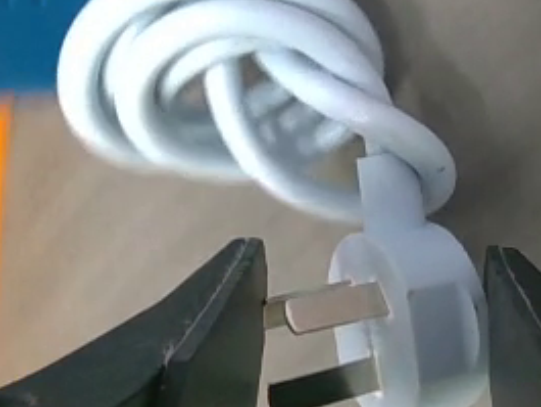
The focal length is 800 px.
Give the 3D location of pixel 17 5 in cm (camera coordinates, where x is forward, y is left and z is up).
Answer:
(16.0, 4.8, 3.8)

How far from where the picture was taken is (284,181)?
15.6 cm

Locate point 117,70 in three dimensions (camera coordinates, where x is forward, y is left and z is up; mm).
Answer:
(152, 28, 24)

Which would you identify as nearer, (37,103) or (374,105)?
(374,105)

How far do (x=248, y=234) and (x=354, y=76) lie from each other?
0.07 m

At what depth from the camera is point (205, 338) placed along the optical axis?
10.0 centimetres

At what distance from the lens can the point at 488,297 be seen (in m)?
0.14

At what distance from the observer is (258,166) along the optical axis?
0.507 feet

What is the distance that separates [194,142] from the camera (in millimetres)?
161

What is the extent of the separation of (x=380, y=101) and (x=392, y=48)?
0.03 metres

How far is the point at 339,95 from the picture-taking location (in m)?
0.14

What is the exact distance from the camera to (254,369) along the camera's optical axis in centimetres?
13.3

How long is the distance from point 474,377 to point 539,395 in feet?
0.14

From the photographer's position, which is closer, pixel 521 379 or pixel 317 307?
pixel 521 379

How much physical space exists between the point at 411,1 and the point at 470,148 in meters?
0.03

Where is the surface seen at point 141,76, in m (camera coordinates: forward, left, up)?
(0.149, 0.023, 0.023)

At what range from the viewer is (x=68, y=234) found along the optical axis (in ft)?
0.85

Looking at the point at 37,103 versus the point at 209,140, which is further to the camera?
the point at 37,103

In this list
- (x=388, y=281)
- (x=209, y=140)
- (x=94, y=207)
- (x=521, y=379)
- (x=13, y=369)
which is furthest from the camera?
(x=13, y=369)

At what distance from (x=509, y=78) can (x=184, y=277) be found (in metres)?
0.11

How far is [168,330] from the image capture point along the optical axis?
102mm

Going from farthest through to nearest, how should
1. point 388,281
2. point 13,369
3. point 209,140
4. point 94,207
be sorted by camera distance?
point 13,369
point 94,207
point 209,140
point 388,281
